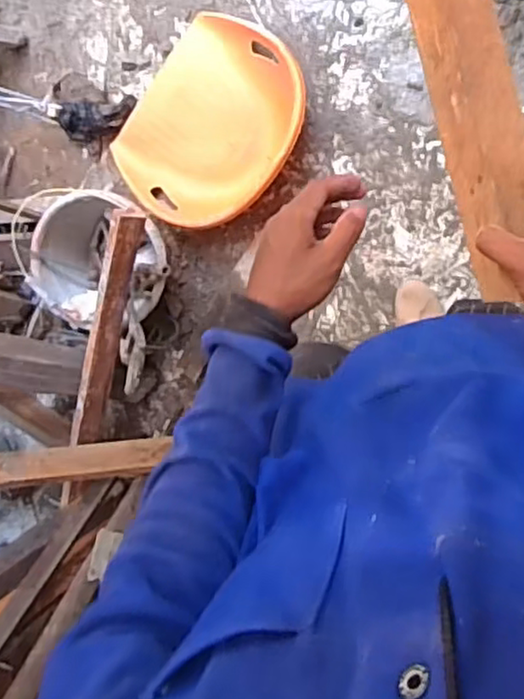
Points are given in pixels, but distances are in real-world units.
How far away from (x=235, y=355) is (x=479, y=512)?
0.214 meters

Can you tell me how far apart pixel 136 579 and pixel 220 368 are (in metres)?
0.149

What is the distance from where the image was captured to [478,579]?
0.279 metres

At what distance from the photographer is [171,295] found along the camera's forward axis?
5.266ft

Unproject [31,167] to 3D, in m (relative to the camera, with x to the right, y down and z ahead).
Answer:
(-0.569, -0.453, 1.633)

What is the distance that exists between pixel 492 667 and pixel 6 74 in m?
1.716

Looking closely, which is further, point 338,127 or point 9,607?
point 338,127

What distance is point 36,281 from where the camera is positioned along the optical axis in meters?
1.436

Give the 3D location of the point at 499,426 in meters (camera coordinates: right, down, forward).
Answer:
(0.151, 0.048, 0.421)

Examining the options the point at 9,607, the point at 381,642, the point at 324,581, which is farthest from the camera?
the point at 9,607

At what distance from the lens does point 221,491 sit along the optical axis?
0.464 metres

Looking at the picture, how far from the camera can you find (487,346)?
0.585m

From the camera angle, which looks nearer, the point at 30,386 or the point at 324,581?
the point at 324,581

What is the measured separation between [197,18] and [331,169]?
47.0cm

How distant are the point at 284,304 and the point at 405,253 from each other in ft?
3.338

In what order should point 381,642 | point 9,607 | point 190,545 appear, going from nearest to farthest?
point 381,642, point 190,545, point 9,607

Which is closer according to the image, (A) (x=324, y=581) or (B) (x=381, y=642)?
(B) (x=381, y=642)

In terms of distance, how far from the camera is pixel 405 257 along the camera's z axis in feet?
4.757

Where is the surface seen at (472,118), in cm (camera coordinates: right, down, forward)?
(16.6, -18.2, 50.4)

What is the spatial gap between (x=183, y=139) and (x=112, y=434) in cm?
74.3

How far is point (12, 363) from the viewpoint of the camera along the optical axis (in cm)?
133.0

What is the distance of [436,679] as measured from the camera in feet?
0.754

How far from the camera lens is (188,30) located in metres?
1.483
